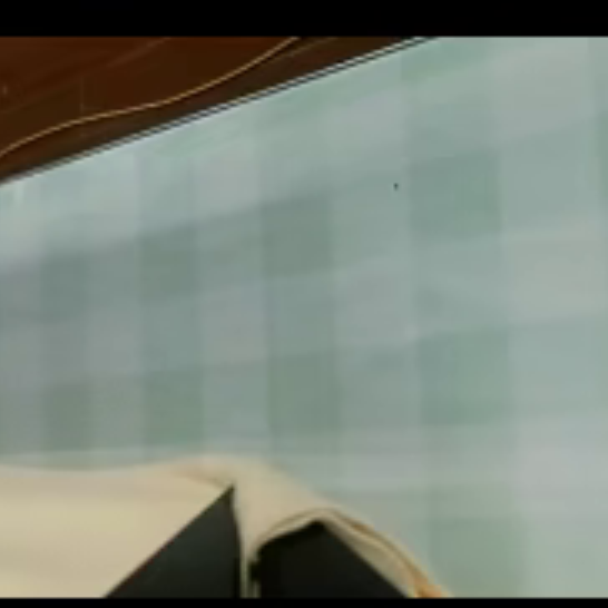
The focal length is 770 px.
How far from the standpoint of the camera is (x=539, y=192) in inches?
12.75

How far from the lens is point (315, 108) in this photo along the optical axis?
381 mm

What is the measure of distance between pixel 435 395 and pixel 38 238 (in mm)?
269

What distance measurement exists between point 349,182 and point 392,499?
0.147m

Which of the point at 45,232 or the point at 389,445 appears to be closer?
the point at 389,445

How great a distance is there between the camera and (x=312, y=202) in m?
0.375

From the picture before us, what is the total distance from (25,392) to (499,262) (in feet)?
0.949

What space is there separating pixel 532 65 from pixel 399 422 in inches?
6.25

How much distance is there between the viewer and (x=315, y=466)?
1.153 ft

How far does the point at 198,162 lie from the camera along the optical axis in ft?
1.349

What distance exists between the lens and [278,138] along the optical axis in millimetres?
389

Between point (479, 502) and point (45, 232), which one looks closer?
point (479, 502)

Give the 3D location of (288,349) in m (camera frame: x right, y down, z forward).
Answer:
(-0.007, 0.022, 0.368)

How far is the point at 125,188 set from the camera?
1.425 ft

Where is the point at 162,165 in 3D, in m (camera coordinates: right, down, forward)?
(-0.078, -0.076, 0.424)

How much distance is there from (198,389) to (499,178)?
176 millimetres

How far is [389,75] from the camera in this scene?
36.5cm

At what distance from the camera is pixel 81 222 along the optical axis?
44.8cm

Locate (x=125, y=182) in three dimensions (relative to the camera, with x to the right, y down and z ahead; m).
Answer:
(-0.102, -0.069, 0.435)

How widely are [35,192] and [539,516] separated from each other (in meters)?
0.344
